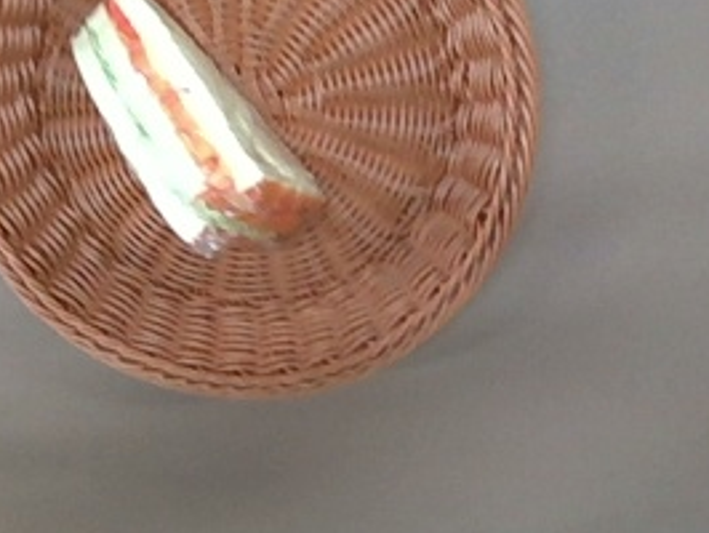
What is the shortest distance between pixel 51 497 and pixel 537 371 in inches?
11.82

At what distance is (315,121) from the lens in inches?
21.68

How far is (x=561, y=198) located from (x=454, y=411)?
138 millimetres

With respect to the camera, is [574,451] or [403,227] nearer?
[403,227]

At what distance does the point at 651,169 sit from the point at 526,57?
118 mm

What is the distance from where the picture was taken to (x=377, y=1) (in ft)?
1.75

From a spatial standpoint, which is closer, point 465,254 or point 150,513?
point 465,254

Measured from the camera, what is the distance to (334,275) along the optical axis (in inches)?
22.52

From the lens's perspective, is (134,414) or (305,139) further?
(134,414)

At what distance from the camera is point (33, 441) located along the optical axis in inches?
24.11

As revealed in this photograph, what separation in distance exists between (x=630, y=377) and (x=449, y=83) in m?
0.20

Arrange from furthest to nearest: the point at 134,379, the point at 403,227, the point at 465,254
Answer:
the point at 134,379 → the point at 403,227 → the point at 465,254

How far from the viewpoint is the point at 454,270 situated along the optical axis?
532 millimetres

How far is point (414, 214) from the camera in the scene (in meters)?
0.56

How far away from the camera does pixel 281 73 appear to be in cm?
54.1

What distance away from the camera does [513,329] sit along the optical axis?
590 millimetres

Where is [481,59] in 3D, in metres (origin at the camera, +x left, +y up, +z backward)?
(-0.063, 0.102, -0.517)

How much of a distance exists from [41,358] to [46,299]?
0.251 ft

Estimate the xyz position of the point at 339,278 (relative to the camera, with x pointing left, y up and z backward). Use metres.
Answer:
(0.008, -0.007, -0.572)

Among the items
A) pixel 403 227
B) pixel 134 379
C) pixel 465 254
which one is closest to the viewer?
pixel 465 254

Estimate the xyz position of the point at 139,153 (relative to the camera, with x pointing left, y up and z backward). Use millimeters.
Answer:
(97, 51, -470)

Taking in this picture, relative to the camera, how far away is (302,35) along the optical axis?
21.17 inches

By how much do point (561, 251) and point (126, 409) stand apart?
267 millimetres
